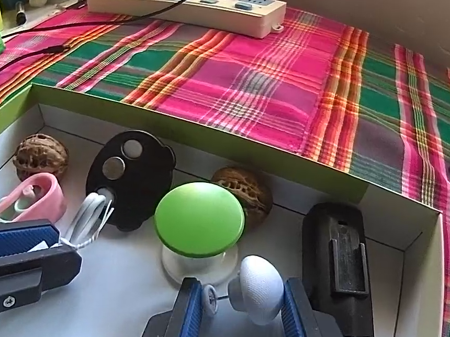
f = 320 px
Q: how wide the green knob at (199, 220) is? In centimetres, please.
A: Approximately 3.3 centimetres
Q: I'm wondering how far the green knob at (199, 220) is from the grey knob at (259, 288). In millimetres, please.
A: Approximately 32 millimetres
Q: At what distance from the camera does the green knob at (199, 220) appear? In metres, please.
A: Approximately 0.116 metres
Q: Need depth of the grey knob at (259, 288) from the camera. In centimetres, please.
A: Approximately 10.8 centimetres
